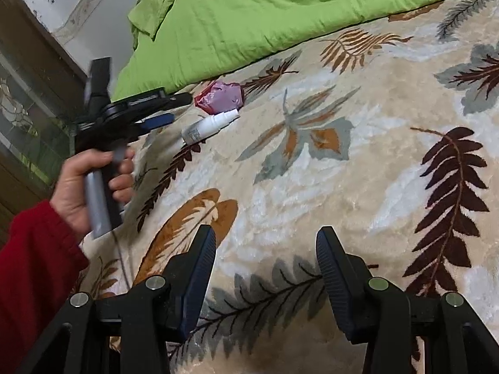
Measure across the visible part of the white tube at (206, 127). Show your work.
Real size ≈ 10.0 cm
Edge pixels: (183, 139), (238, 111)
Apparent size = √((238 − 183)² + (139 − 111)²) = 62 px
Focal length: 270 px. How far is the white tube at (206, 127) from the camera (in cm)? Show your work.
Depth = focal length × real size / apparent size = 270 × 10.0 / 62 = 43.5 cm
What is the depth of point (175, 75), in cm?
62.2
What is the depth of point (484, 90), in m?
0.196
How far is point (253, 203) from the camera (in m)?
0.268
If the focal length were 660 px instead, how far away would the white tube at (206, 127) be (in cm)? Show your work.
Depth = focal length × real size / apparent size = 660 × 10.0 / 62 = 106.5 cm
